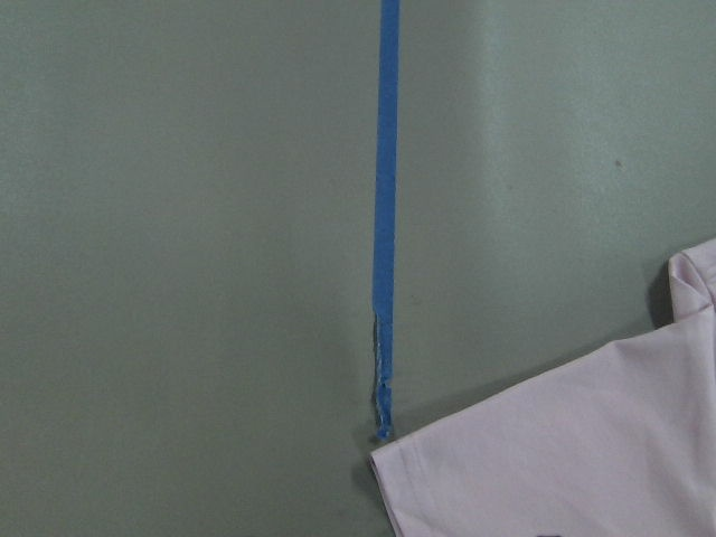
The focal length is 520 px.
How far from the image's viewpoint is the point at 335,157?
26.3 centimetres

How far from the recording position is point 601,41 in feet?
0.94

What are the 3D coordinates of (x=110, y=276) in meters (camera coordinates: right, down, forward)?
(-0.116, 0.003, 0.243)

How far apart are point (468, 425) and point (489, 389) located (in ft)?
0.06

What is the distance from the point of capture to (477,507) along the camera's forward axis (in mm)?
227

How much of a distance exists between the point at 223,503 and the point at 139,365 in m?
0.07

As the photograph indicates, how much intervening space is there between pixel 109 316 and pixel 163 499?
0.09 m

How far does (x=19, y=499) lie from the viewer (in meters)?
0.22

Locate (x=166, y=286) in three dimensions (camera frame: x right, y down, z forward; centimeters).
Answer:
(-9.0, 0.7, 24.3)

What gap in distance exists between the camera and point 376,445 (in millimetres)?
232

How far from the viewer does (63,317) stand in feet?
0.78

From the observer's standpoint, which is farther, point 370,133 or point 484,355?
point 370,133

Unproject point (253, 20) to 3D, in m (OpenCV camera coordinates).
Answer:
(-0.056, -0.135, 0.279)

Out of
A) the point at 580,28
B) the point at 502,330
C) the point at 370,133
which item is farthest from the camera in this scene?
the point at 580,28

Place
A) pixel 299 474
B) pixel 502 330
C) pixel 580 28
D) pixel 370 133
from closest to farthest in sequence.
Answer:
pixel 299 474 < pixel 502 330 < pixel 370 133 < pixel 580 28

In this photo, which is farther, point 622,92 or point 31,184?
point 622,92

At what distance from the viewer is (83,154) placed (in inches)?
10.09

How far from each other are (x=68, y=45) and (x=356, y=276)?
7.62 inches

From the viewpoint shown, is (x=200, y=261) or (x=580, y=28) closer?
(x=200, y=261)

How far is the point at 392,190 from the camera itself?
0.26m

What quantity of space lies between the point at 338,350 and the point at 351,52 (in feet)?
0.52

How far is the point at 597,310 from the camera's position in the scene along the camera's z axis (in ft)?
0.83

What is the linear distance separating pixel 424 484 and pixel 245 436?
8.1 centimetres
